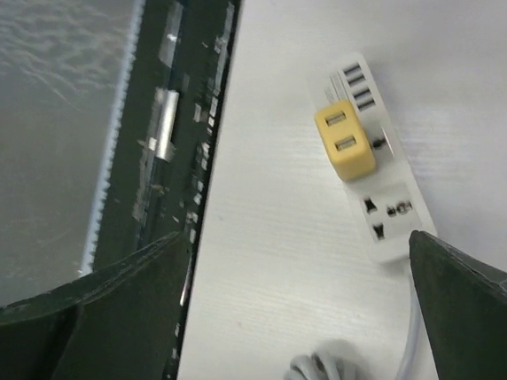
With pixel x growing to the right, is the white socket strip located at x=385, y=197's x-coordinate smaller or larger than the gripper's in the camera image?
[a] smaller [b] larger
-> b
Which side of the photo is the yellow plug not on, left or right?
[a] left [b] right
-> a
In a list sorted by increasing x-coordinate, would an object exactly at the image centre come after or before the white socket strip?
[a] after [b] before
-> b
